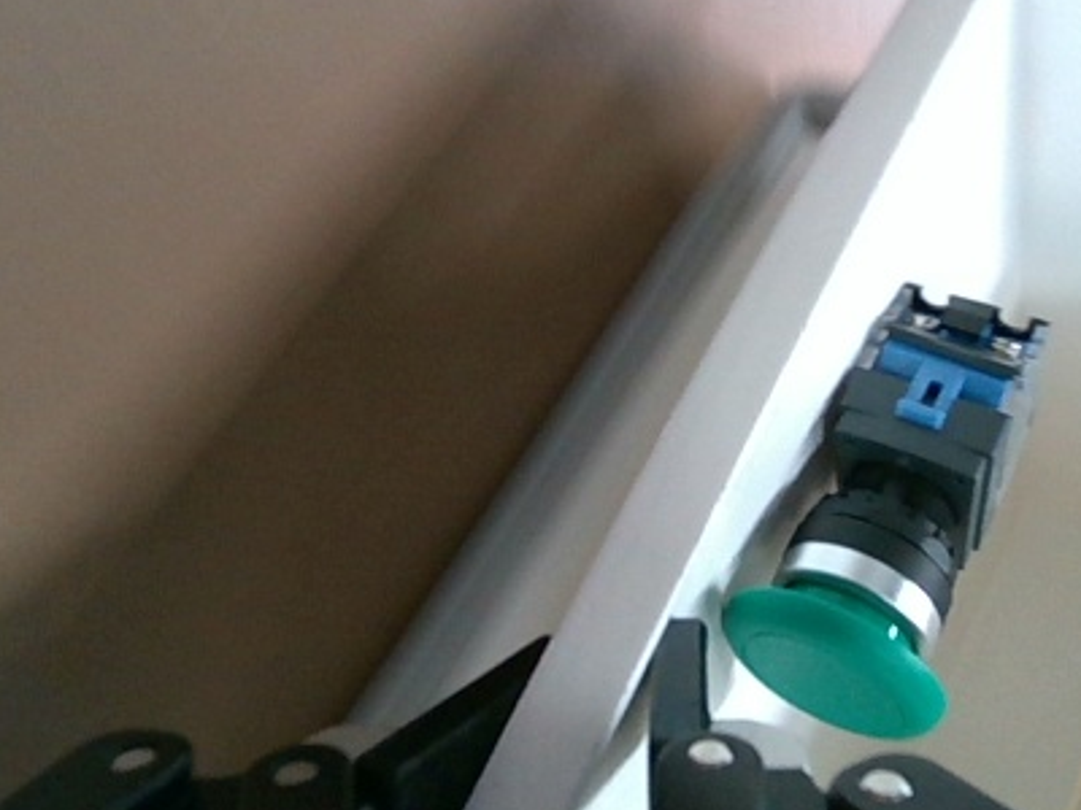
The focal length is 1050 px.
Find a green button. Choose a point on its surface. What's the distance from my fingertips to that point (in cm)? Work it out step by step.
Where the fingertips would meet: at (610, 674), depth: about 16.4 cm
Green button: at (825, 646), depth: about 15.9 cm
Forward = object depth - fingertip depth = 15.9 - 16.4 = -0.5 cm
Right of the fingertips: about 3.3 cm
Down from the fingertips: about -0.6 cm
Straight-line distance = sqrt(forward^2 + right^2 + down^2) = sqrt((-0.5)^2 + 3.3^2 + (-0.6)^2) = 3.4 cm
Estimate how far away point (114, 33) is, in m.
0.136
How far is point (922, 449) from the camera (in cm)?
17.7
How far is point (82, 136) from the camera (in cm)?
13.7
